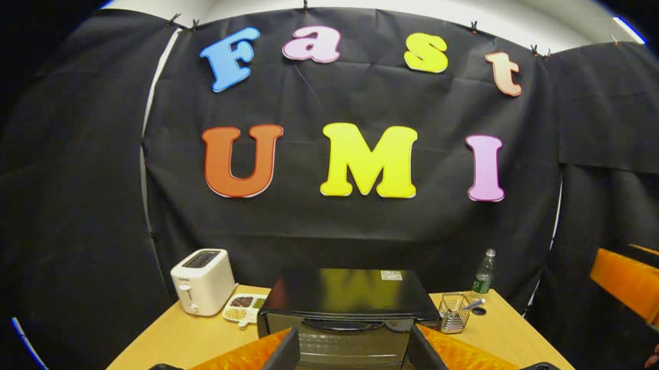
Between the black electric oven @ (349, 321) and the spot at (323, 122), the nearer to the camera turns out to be the black electric oven @ (349, 321).
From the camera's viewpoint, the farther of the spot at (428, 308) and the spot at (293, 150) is the spot at (293, 150).
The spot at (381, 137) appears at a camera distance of 31.0 inches.
